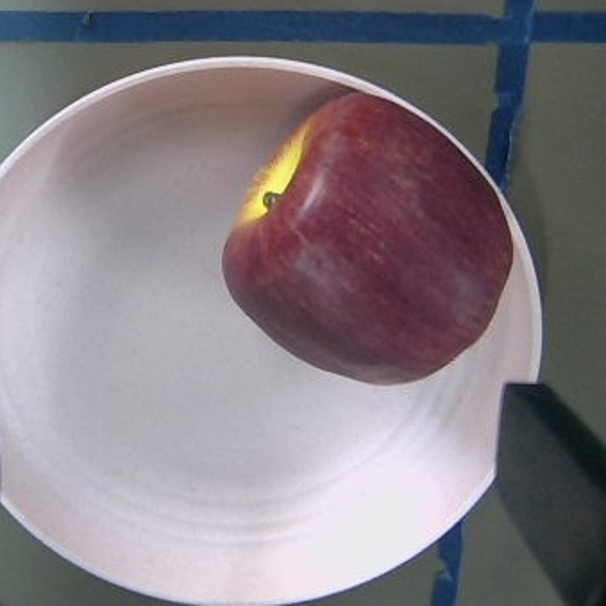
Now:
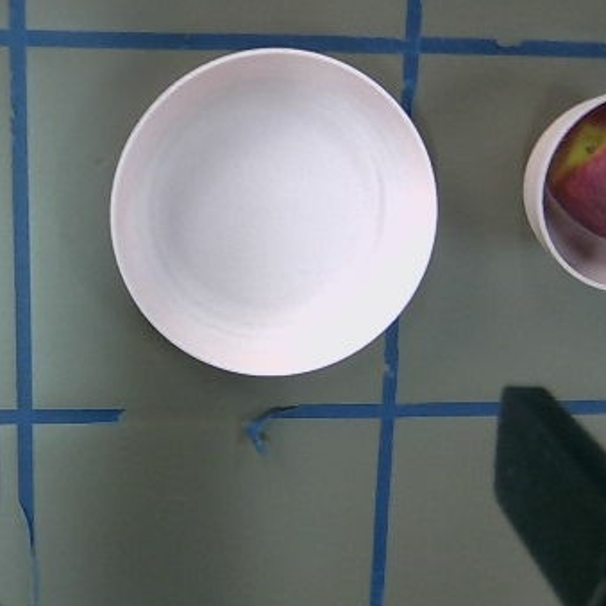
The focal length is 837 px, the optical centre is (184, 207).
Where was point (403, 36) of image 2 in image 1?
[499, 12]
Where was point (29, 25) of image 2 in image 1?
out of view
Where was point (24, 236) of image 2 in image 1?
out of view
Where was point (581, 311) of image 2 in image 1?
out of view
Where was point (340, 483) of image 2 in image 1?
out of view
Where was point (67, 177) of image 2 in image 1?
out of view
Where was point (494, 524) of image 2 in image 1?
out of view
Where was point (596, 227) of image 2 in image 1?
out of view
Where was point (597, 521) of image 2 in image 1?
on the gripper
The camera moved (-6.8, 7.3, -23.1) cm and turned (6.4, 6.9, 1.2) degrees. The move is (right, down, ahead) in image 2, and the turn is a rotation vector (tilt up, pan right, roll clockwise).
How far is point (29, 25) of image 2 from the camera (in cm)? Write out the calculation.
Match in image 1: out of view, so can't triangulate
Depth ≈ 49.4 cm
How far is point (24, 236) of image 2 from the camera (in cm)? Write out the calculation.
Match in image 1: out of view, so can't triangulate
Depth ≈ 51.6 cm
